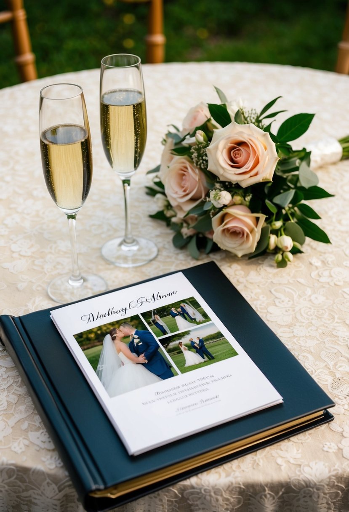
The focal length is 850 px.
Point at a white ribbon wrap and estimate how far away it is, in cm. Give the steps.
Pixel: (324, 152)
Edge pixels: (310, 158), (340, 145)
Size in the image = √((340 − 310)² + (158 − 145)²) = 33 px
Actual size ≈ 4.0 cm
Distance from the camera = focal length × actual size ÷ size in the image = 850 × 4.0 ÷ 33 = 103.0 cm
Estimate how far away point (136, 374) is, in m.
0.728
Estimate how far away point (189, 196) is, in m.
0.880
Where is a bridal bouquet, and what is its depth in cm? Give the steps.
Pixel: (237, 182)
Edge pixels: (163, 152), (329, 241)
Size in the image = √((329 − 163)² + (241 − 152)²) = 188 px
Actual size ≈ 19.4 cm
Distance from the camera = focal length × actual size ÷ size in the image = 850 × 19.4 ÷ 188 = 87.7 cm
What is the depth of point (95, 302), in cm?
80.3
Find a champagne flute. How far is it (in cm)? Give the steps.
Pixel: (67, 175)
Edge pixels: (61, 83), (76, 300)
Size in the image = √((76 − 61)² + (300 − 83)²) = 218 px
Actual size ≈ 19.9 cm
Distance from the camera = focal length × actual size ÷ size in the image = 850 × 19.9 ÷ 218 = 77.6 cm
